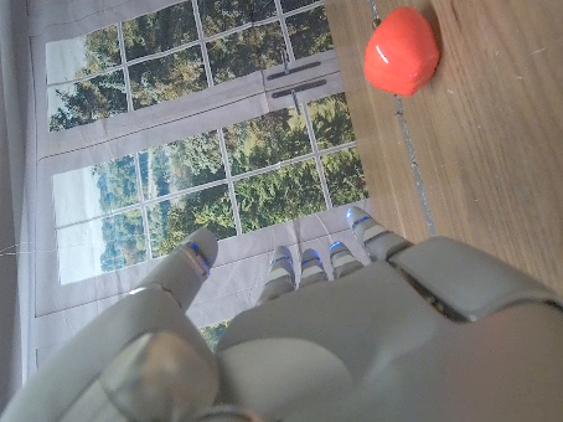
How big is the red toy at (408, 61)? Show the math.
True span: about 5.5 cm
Endpoints: (377, 29), (427, 80)
Span in pixels = sqrt((427 - 377)^2 + (80 - 29)^2) = 71 px
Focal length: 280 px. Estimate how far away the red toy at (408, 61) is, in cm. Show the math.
Distance from the camera = focal length * true span / span in pixels = 280 * 5.5 / 71 = 21.7 cm
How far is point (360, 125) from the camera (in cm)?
53.2
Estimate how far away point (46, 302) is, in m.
0.577
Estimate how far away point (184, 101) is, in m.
0.642
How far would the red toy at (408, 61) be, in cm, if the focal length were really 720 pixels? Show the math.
Distance from the camera = focal length * true span / span in pixels = 720 * 5.5 / 71 = 55.8 cm
